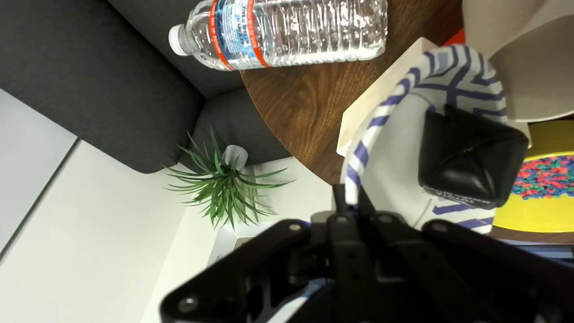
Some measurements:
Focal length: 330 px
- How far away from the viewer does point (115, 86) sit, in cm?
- Roughly 97.2 centimeters
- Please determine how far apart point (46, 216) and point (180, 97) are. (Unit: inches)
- Roughly 21.4 inches
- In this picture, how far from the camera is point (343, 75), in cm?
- Roughly 36.2 centimeters
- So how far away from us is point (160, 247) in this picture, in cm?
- Roughly 127.0 centimeters
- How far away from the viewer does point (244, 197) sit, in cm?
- Roughly 116.5 centimeters
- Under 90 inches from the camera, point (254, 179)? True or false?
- True
